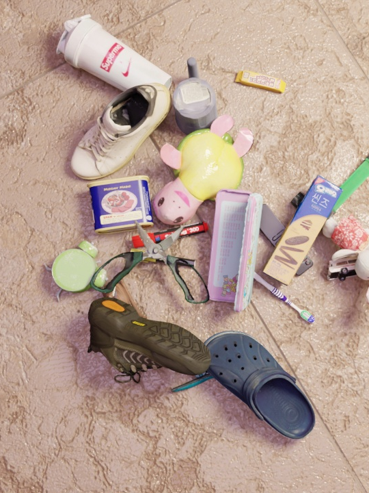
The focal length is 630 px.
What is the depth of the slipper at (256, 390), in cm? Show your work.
Edge pixels: (208, 338), (311, 430)
True size parallel to the image plane ≈ 24.8 cm
Size in the image = sqrt((311 - 208)^2 + (430 - 338)^2) = 138 px
Depth = focal length * true size / size in the image = 630 * 24.8 / 138 = 113.2 cm
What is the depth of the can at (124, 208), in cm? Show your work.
Edge pixels: (91, 208), (150, 200)
True size parallel to the image plane ≈ 11.2 cm
Size in the image = sqrt((150 - 91)^2 + (208 - 200)^2) = 60 px
Depth = focal length * true size / size in the image = 630 * 11.2 / 60 = 117.6 cm
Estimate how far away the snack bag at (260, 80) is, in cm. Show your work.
Edge pixels: (235, 75), (285, 87)
True size parallel to the image plane ≈ 10.1 cm
Size in the image = sqrt((285 - 235)^2 + (87 - 75)^2) = 51 px
Depth = focal length * true size / size in the image = 630 * 10.1 / 51 = 124.8 cm
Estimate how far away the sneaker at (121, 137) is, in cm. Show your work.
Edge pixels: (159, 83), (81, 178)
True size parallel to the image plane ≈ 22.6 cm
Size in the image = sqrt((159 - 81)^2 + (178 - 83)^2) = 123 px
Depth = focal length * true size / size in the image = 630 * 22.6 / 123 = 115.8 cm
